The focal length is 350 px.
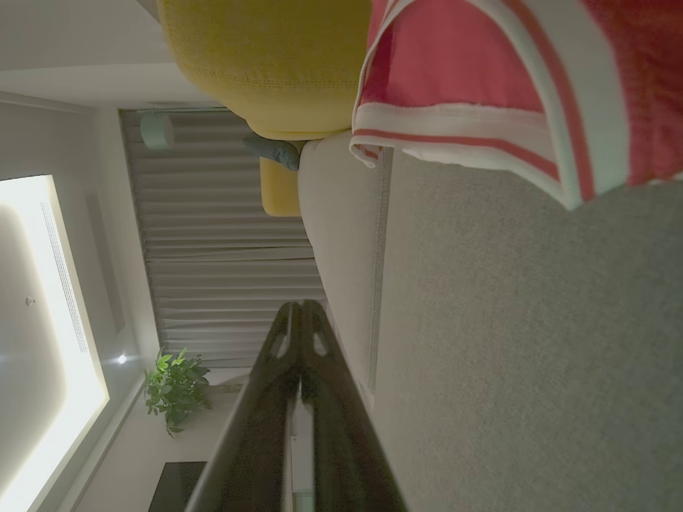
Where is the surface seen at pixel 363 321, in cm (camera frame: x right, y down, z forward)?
(4.3, 12.7, 68.6)

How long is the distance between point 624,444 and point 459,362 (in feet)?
0.366

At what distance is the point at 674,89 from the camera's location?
9.2 cm

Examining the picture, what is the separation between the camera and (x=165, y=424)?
3.109 metres

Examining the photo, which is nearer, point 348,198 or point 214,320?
point 348,198

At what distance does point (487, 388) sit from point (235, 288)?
3848mm

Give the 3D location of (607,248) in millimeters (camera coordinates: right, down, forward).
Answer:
(99, -2, 142)

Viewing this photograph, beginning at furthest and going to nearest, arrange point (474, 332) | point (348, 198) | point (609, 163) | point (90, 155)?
point (90, 155) → point (348, 198) → point (474, 332) → point (609, 163)

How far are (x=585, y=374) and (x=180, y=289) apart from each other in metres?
4.069

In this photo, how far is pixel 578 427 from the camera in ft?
0.501

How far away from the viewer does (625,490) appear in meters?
0.133

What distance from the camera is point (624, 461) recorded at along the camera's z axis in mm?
134

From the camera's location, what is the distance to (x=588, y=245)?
0.494 feet

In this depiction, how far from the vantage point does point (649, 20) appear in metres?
0.095

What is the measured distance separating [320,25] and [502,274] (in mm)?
417

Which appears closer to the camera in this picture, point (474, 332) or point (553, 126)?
point (553, 126)

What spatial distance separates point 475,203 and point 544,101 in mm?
118

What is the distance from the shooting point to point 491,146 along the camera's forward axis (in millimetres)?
139

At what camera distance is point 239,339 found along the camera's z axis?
13.046 feet

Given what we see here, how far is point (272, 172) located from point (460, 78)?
8.675 ft

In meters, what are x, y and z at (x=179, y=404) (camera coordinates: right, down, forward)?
(-1.646, 1.514, 3.303)

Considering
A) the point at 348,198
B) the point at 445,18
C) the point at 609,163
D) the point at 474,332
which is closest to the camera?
the point at 609,163
